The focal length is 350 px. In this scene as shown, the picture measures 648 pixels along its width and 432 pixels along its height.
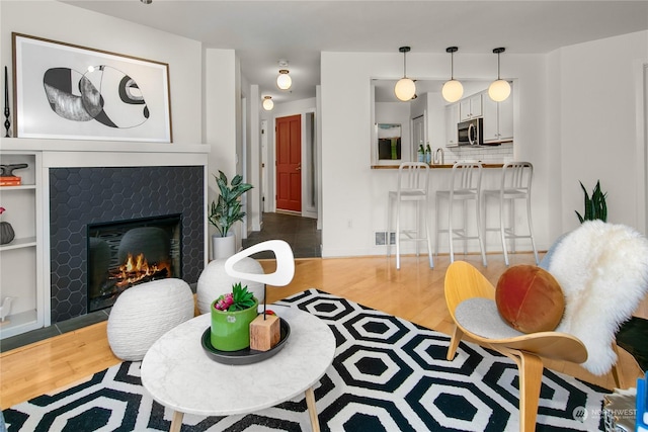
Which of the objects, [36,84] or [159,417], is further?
[36,84]

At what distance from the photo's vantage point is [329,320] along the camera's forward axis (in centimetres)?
230

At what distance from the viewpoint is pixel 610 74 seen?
12.1 ft

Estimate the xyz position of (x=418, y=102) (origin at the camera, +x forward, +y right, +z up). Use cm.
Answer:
(671, 179, 214)

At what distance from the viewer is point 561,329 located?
140 cm

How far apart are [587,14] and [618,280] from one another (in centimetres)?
302

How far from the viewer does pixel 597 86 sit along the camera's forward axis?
3.76 meters

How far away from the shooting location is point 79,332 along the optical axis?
222 centimetres

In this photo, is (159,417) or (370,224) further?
(370,224)

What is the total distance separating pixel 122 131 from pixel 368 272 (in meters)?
2.50

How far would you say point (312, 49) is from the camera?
12.8 feet

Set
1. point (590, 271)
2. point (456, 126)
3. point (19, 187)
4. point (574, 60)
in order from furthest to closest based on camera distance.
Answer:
point (456, 126), point (574, 60), point (19, 187), point (590, 271)

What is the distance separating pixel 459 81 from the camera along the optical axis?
419 centimetres

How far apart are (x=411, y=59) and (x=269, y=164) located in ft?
14.1

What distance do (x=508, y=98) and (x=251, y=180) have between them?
383cm

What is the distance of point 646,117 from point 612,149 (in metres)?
0.40

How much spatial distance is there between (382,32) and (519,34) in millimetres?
1390

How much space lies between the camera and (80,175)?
2422 mm

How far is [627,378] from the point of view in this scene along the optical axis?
1655 mm

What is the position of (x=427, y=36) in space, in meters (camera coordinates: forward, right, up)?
(3.55, 1.04, 1.79)

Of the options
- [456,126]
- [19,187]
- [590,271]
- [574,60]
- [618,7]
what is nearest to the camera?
[590,271]

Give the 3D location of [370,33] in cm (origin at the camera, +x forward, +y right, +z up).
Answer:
(345, 45, 177)

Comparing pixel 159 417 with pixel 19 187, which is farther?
pixel 19 187
